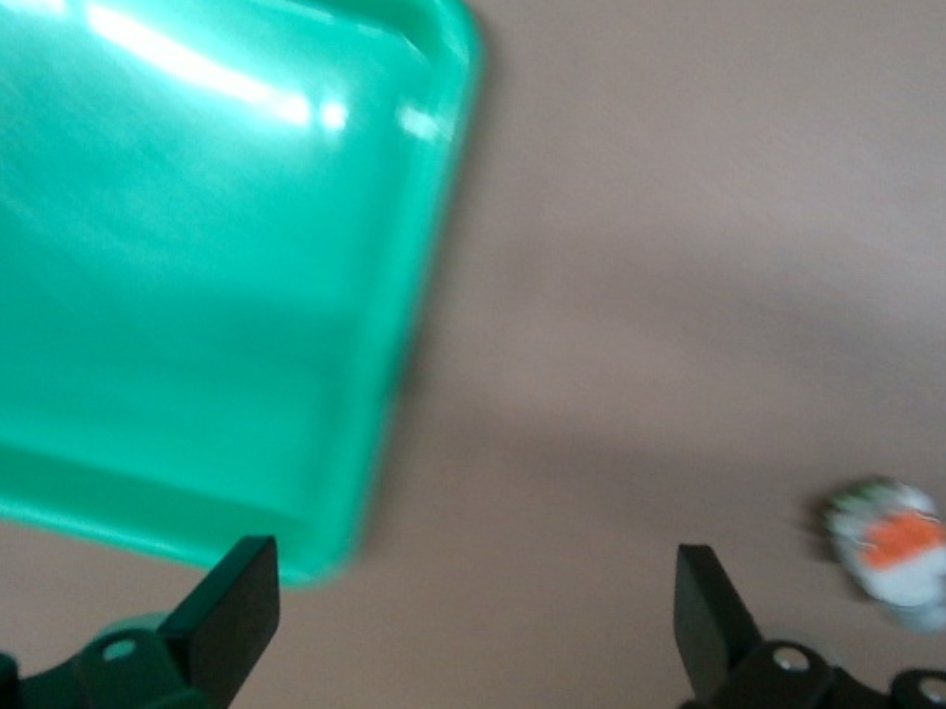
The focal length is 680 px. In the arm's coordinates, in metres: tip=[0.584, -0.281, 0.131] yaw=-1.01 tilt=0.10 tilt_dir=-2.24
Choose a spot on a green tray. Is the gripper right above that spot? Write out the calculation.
Green tray: at (213, 105)
Going straight down, the gripper lands at: (486, 411)
Gap right in the image: about -0.103 m
Gap up in the image: about 0.132 m
Image right, in the arm's axes = (cos(yaw), sin(yaw)) = (cos(-1.01), sin(-1.01)) = (0.532, -0.847)
Image up, in the arm's axes = (-sin(yaw), cos(yaw)) = (0.847, 0.532)
Move = gap right * image right + gap up * image up = -0.103 * (0.532, -0.847) + 0.132 * (0.847, 0.532) = (0.057, 0.157) m
New position = tip + move = (0.584, -0.281) + (0.057, 0.157) = (0.641, -0.124) m
Distance to move = sqrt(0.057^2 + 0.157^2) = 0.167 m
Lined up (within 0.02 m)? 0.167 >= 0.02, so no
